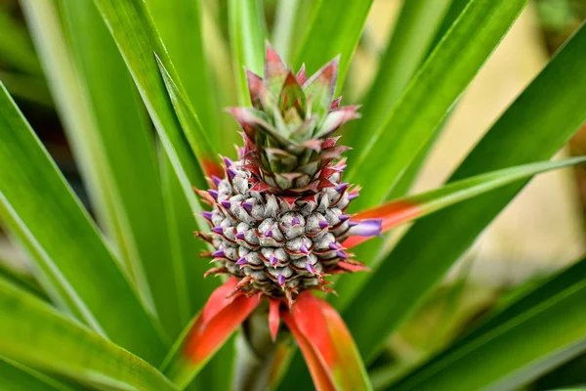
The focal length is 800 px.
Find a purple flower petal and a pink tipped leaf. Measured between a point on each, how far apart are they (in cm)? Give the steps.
Purple flower petal: at (367, 228), depth ≈ 39.4 cm
Pink tipped leaf: at (208, 332), depth ≈ 39.9 cm
Offset in the image plane ≈ 9.5 cm
Depth offset = 39.9 - 39.4 = 0.5 cm
Total distance = sqrt(offset in the image plane^2 + depth offset^2) = sqrt(9.5^2 + 0.5^2) = 9.5 cm
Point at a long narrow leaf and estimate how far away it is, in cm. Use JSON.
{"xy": [190, 125], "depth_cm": 39.2}
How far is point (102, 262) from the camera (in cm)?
45.4
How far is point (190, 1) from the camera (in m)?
0.479
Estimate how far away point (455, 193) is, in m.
0.395
